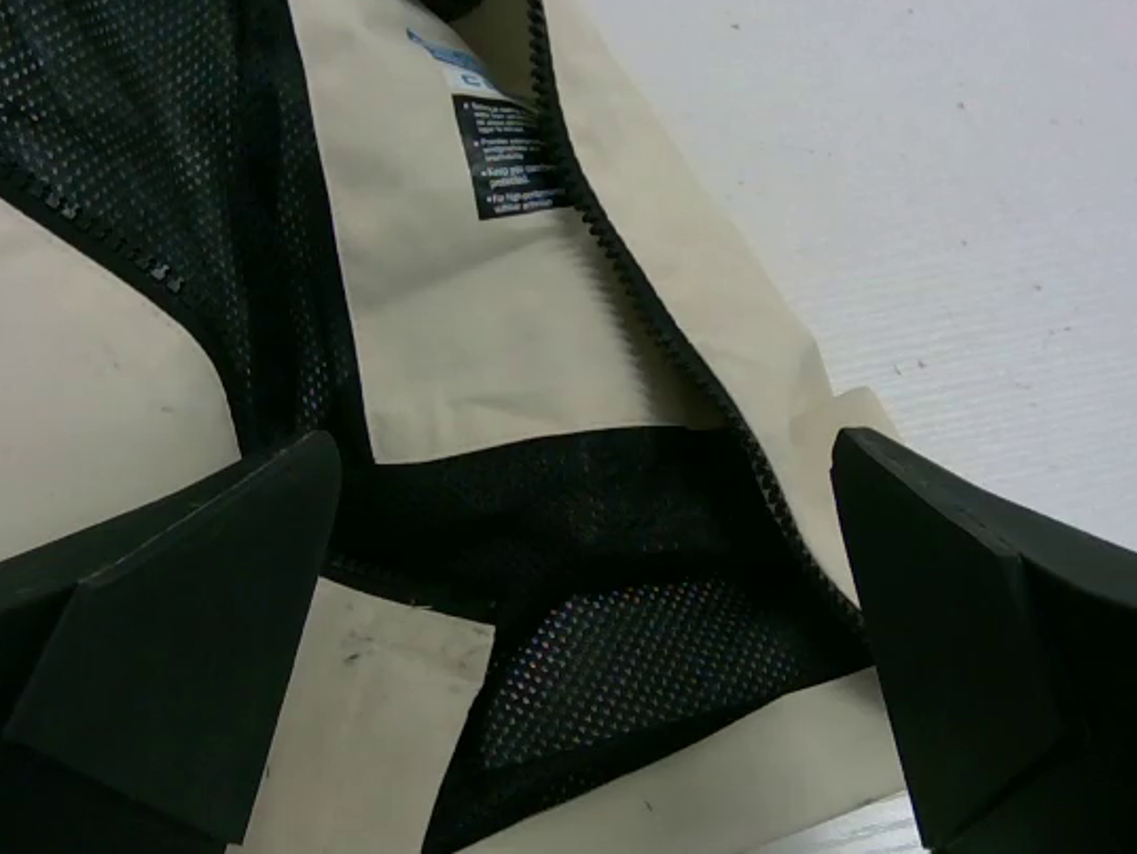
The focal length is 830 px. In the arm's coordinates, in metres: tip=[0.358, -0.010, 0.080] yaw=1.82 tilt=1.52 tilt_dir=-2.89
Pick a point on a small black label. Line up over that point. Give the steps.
Small black label: at (492, 155)
Where the gripper would land: (597, 549)
Gap right in the picture ≈ -0.023 m
Gap up in the picture ≈ 0.082 m
Picture right, in the arm's axes = (cos(yaw), sin(yaw)) = (cos(1.82), sin(1.82)) = (-0.247, 0.969)
Picture up, in the arm's axes = (-sin(yaw), cos(yaw)) = (-0.969, -0.247)
Move = gap right * picture right + gap up * picture up = -0.023 * (-0.247, 0.969) + 0.082 * (-0.969, -0.247) = (-0.074, -0.043) m
New position = tip + move = (0.358, -0.010) + (-0.074, -0.043) = (0.284, -0.053) m
Length of the move = sqrt((-0.074)^2 + (-0.043)^2) = 0.086 m
Already lined up (within 0.02 m)? 0.086 >= 0.02, so no
